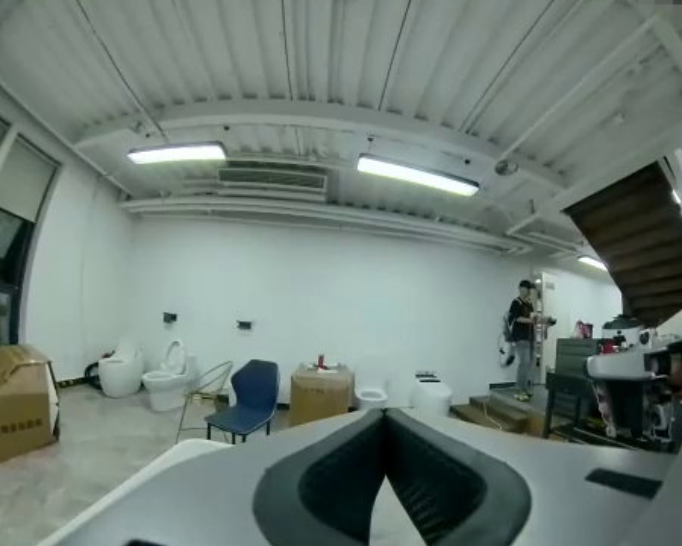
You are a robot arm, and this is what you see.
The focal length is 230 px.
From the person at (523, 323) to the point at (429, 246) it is 1.9 m.
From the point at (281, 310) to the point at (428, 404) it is 2.1 m.
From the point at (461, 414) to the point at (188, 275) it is 4.1 m.
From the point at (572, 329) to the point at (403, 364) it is 3.5 m.
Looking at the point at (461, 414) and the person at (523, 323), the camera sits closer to the point at (461, 414).
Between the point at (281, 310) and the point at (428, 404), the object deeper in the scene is the point at (281, 310).
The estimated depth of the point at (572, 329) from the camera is 2.8 m.
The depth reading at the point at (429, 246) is 3.2 m.
